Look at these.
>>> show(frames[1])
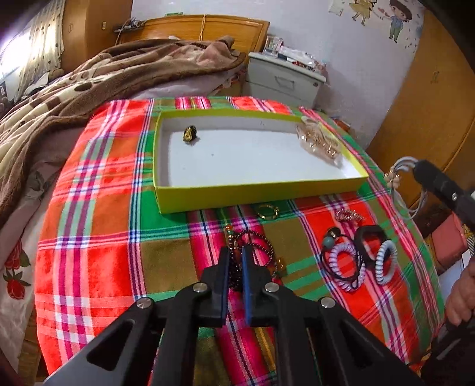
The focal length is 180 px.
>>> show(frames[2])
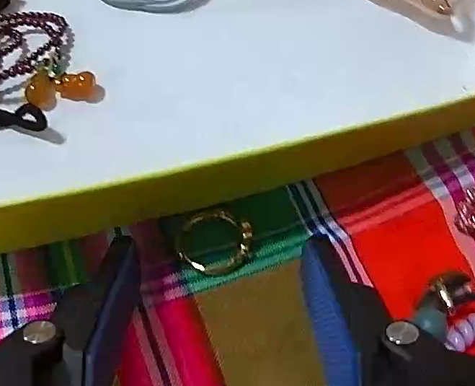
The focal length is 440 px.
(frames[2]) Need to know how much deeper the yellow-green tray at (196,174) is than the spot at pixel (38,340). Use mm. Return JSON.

{"answer_mm": 37}

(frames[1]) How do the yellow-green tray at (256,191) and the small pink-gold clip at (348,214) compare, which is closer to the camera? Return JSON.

{"answer": "yellow-green tray"}

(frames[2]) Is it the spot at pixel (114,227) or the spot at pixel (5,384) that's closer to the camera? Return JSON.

{"answer": "spot at pixel (5,384)"}

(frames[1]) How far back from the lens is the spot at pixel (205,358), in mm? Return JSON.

{"answer_mm": 92}

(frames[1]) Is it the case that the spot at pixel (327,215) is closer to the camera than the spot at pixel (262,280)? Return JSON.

{"answer": false}

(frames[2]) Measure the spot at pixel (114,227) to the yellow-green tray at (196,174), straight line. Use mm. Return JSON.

{"answer_mm": 33}

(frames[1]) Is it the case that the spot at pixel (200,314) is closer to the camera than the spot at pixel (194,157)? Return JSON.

{"answer": true}

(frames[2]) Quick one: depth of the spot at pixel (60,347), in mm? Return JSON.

{"answer_mm": 76}

